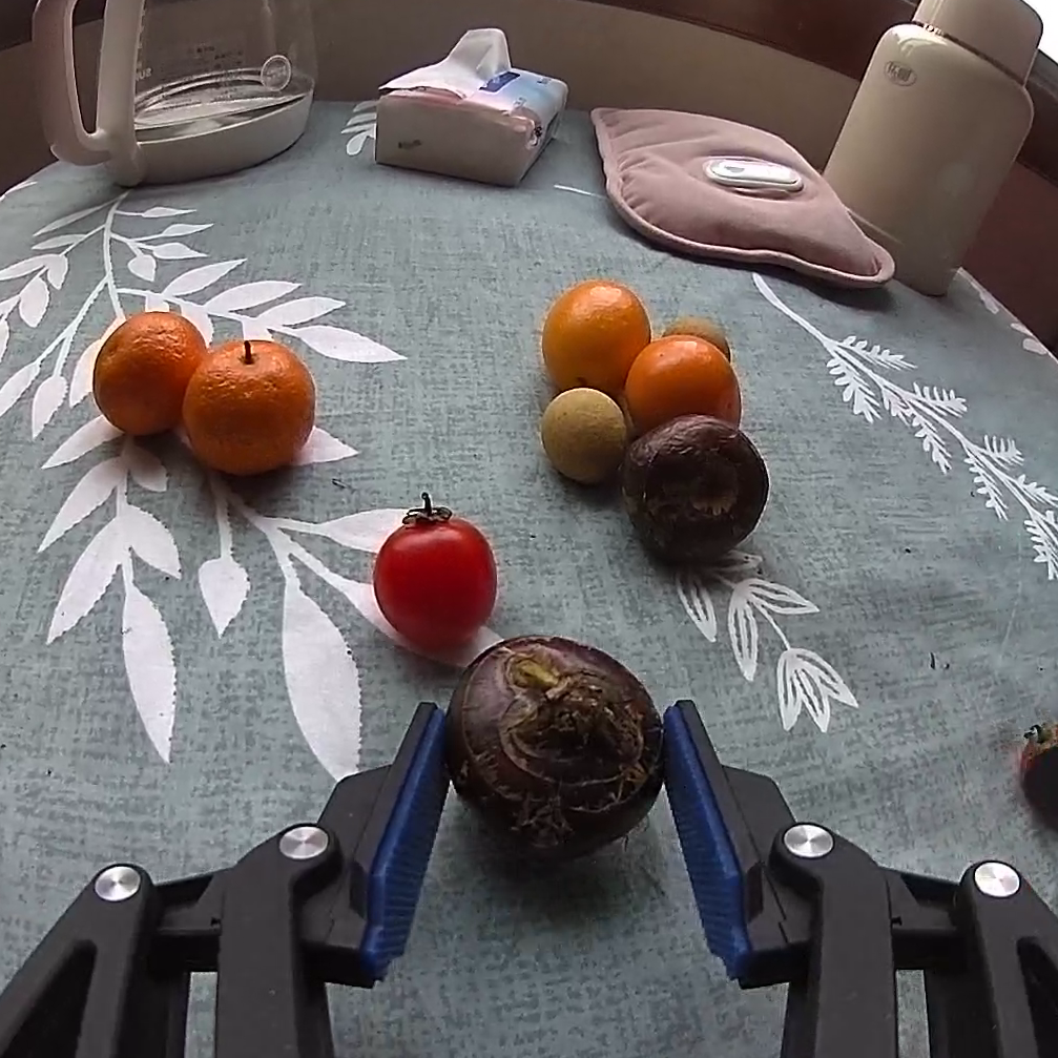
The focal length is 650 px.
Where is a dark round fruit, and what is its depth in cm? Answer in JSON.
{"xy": [555, 741], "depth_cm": 10.7}
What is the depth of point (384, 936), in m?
0.067
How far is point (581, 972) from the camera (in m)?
0.109
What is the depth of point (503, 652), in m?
0.119
